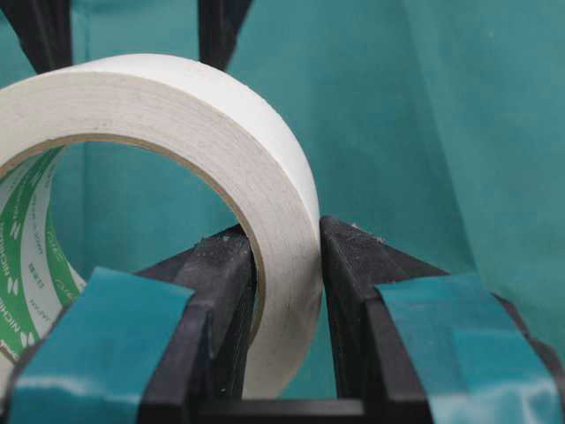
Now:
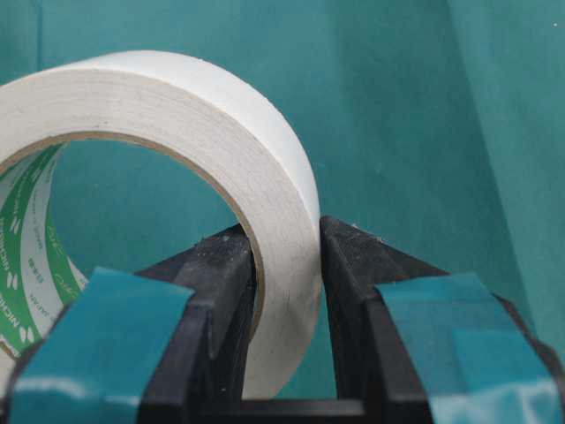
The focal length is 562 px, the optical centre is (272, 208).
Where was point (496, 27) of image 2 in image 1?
[444, 46]
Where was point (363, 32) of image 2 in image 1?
[341, 51]
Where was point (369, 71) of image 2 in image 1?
[345, 81]
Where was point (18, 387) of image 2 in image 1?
on the gripper
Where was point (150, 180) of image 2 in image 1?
[174, 166]
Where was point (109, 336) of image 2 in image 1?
on the gripper
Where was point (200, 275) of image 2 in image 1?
on the gripper
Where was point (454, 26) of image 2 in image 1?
[411, 45]
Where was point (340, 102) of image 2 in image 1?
[323, 104]
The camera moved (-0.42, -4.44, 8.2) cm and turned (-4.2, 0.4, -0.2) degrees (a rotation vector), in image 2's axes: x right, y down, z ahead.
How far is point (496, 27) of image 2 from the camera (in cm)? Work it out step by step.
Match in image 1: (444, 46)
Lens distortion: small
With the camera's turn undone = (444, 46) rotated by (4.2, -0.4, 0.2) degrees = (444, 1)
Disparity in x = 444 - 496 = -52 px
Pixels from centre = 444 - 272 = 172 px
Depth = (focal length · move right - pixels from centre · move ahead) / disparity = (562 · (-0.42) - 172 · 8.2) / (-52) = (-236.04 - 1410.4) / (-52) = -1646.44 / (-52) = 31.7 cm
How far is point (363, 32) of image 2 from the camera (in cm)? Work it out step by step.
Match in image 1: (341, 51)
Lens distortion: small
With the camera's turn undone = (341, 51) rotated by (4.2, -0.4, 0.2) degrees = (339, 6)
Disparity in y = 6 - 32 = -26 px
Pixels from centre = 6 - 208 = -202 px
Depth = (focal length · move down - pixels from centre · move ahead) / disparity = (562 · (-4.44) - (-202) · 8.2) / (-26) = (-2495.28 - (-1656.4)) / (-26) = -838.88 / (-26) = 32.3 cm
